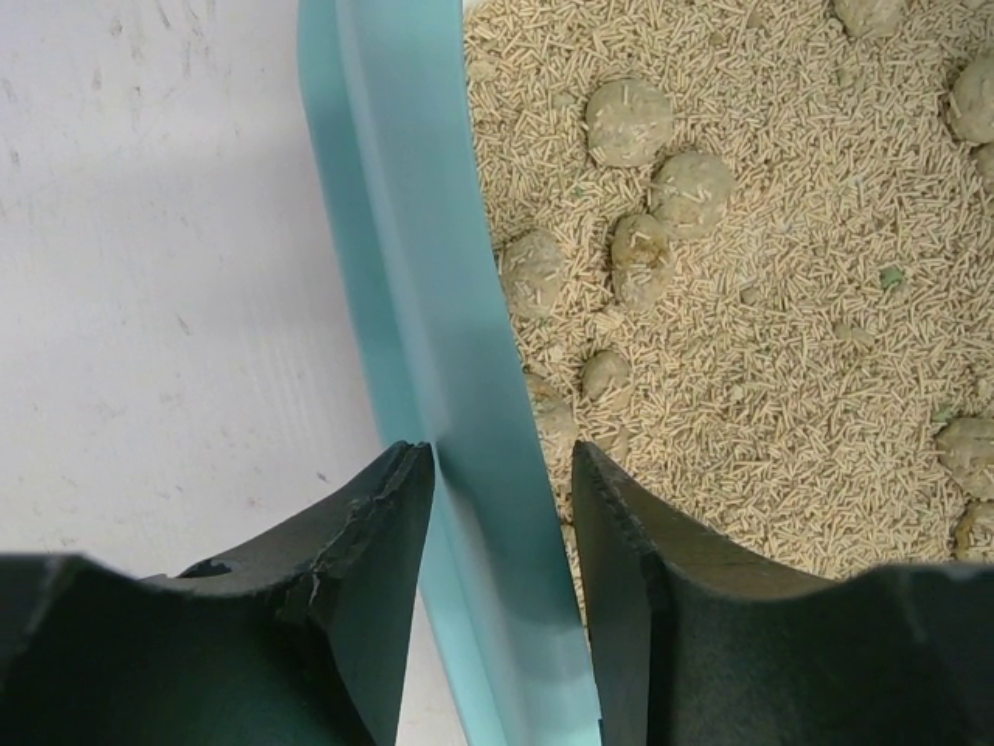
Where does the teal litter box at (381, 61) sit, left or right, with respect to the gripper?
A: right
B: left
B: left
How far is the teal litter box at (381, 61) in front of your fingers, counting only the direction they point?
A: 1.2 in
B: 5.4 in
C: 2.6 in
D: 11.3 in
A: 1.2 in
